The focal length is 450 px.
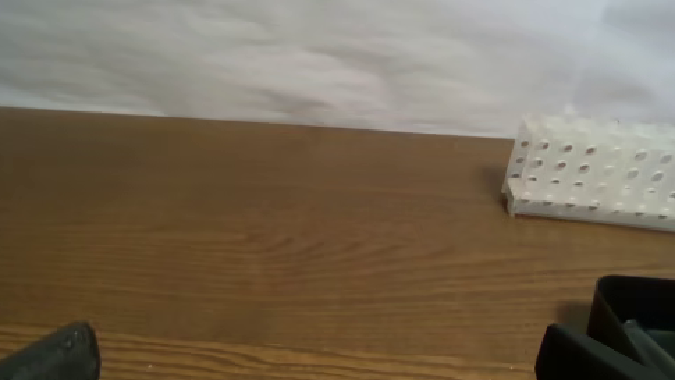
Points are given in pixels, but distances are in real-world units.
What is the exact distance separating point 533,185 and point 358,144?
22.2cm

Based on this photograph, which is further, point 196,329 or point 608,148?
point 608,148

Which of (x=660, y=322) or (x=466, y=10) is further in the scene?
(x=466, y=10)

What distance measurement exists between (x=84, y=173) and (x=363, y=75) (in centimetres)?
36.3

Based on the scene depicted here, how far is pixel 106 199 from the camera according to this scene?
447mm

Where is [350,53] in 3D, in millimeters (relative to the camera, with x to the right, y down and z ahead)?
(16, -178, 587)

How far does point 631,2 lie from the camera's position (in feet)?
1.795

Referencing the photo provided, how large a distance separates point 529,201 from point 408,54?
9.52 inches

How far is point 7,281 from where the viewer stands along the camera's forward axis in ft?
1.120

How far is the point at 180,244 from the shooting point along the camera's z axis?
0.396 metres

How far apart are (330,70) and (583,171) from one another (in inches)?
12.71

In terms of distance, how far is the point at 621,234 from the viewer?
456 mm

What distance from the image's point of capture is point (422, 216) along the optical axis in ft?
1.512

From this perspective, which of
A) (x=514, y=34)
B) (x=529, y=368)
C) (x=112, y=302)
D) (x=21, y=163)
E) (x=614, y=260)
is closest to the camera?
(x=529, y=368)

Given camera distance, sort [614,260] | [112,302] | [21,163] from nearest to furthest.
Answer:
[112,302] < [614,260] < [21,163]

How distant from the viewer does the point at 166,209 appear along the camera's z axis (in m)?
0.442

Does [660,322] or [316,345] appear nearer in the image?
[316,345]

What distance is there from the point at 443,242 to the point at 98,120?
1.628 feet

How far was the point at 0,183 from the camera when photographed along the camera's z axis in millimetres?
462

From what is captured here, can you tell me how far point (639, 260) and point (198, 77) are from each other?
0.548m

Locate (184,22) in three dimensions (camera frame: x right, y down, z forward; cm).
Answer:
(-19.9, -21.7, 57.3)

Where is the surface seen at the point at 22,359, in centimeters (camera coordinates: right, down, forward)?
(-5.5, 2.9, 7.5)

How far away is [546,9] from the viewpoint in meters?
0.553
